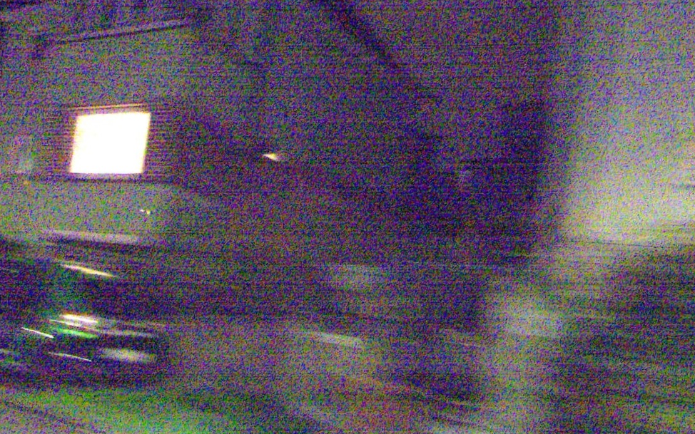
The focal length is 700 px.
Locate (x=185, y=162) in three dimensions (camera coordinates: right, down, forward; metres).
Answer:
(-3.00, -0.94, 13.25)

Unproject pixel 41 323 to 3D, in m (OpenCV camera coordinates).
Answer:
(-3.52, 1.19, 8.02)

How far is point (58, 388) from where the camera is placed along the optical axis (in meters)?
7.59

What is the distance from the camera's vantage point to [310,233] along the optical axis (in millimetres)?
9094

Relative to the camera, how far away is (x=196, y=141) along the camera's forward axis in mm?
13543

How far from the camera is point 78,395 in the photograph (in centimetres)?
761

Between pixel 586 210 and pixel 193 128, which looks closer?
pixel 586 210

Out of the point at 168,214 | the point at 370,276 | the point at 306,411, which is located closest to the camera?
the point at 306,411

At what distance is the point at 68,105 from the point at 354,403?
1148cm

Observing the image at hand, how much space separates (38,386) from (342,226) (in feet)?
13.2

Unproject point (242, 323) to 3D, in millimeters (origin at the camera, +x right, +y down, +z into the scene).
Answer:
(-1322, 1293, 8788)

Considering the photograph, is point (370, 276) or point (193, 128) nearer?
point (370, 276)

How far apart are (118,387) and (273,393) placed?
241 centimetres

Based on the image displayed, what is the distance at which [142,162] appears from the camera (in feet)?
43.6

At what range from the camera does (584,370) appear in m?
5.13

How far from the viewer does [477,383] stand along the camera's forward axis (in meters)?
8.53

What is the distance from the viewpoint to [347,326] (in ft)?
26.5

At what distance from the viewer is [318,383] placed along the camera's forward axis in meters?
7.75

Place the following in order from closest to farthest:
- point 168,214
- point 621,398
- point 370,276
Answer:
point 621,398 < point 370,276 < point 168,214

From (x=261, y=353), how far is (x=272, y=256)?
1.32 meters

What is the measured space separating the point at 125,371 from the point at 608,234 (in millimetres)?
6056

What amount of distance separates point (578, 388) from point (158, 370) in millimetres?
5752

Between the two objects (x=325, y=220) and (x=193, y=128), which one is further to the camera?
(x=193, y=128)
